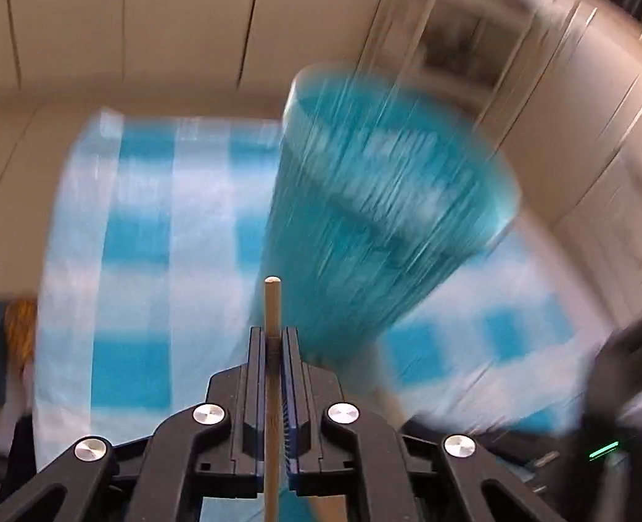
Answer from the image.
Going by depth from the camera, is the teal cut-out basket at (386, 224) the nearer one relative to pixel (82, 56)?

yes

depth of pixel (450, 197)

Around 231 mm.

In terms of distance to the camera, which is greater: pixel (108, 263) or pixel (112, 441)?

Probably pixel (108, 263).

